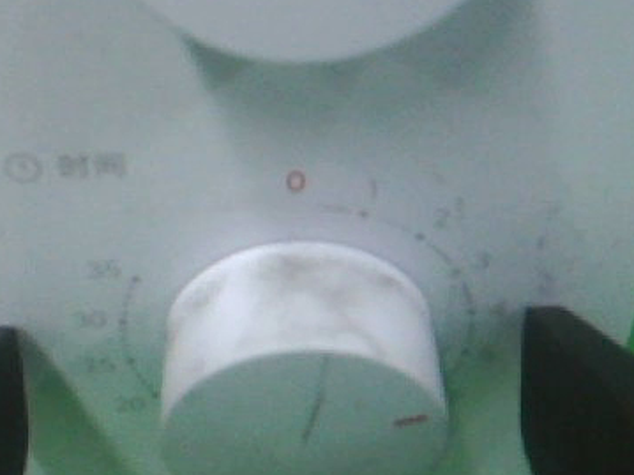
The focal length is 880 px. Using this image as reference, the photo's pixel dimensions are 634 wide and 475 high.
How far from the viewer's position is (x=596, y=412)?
0.336 feet

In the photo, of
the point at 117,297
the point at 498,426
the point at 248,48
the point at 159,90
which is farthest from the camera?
the point at 498,426

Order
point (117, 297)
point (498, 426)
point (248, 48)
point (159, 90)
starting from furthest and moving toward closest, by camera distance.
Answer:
point (498, 426) → point (117, 297) → point (159, 90) → point (248, 48)

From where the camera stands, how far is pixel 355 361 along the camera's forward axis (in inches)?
4.15

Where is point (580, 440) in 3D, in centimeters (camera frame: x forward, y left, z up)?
(10.7, -3.0, -2.3)

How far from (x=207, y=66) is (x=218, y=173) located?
1.5cm

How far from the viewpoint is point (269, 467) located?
0.385 ft

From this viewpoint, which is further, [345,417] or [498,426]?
[498,426]

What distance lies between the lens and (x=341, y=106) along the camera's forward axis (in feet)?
0.326

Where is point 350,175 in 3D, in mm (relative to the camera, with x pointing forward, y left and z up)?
(106, -4, 7)

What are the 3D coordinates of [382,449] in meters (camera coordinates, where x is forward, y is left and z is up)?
(0.116, -0.008, -0.027)

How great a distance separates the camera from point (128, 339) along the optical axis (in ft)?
0.405

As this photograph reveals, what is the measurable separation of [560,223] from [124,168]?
55mm

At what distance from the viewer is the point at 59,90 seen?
9.5 centimetres

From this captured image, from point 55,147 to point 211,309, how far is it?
2.8 cm

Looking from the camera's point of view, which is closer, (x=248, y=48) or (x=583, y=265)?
(x=248, y=48)

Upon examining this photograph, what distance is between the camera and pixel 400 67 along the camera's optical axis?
0.097 metres

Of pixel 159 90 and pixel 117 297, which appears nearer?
pixel 159 90

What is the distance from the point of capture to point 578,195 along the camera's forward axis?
11.1cm

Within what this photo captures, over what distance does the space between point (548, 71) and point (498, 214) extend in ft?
0.069

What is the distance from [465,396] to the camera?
137mm

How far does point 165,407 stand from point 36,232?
0.027m

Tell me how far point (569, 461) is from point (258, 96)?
0.188 feet
